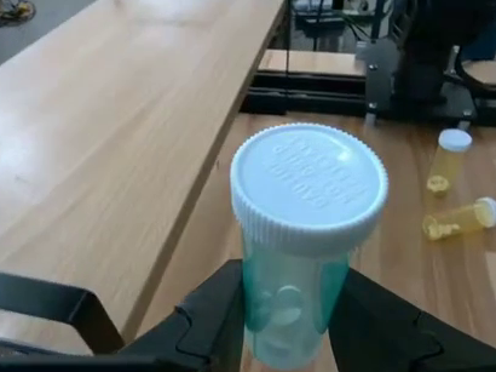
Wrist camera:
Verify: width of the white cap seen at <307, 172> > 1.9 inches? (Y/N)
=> N
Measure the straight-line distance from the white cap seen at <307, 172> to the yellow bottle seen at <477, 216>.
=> 12.9 inches
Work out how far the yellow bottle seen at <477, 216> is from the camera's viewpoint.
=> 13.4 inches
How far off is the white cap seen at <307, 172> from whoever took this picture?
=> 2.8 inches
